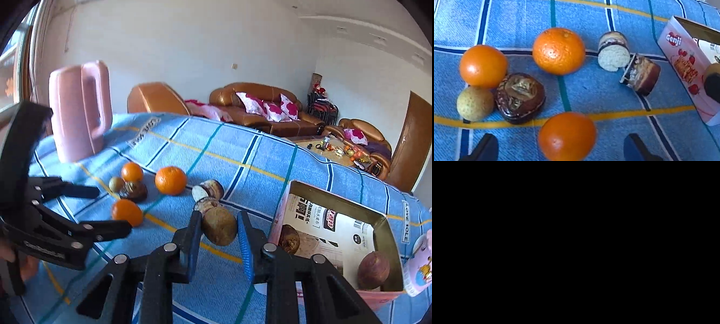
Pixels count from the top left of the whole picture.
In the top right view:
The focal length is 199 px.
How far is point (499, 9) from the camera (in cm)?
20.6
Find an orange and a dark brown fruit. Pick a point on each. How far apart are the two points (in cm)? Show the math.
Orange: pixel (567, 137), depth: about 11.1 cm
Dark brown fruit: pixel (520, 97), depth: about 13.4 cm
Gap across the image: about 3.8 cm
Depth gap = 13.4 - 11.1 = 2.3 cm
Total distance = sqrt(gap across the image^2 + depth gap^2) = sqrt(3.8^2 + 2.3^2) = 4.4 cm
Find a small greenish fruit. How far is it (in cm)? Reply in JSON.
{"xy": [474, 103], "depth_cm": 12.2}
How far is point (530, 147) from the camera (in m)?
0.131
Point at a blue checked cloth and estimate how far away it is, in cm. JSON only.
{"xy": [518, 5], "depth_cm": 21.4}
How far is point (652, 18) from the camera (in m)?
0.270
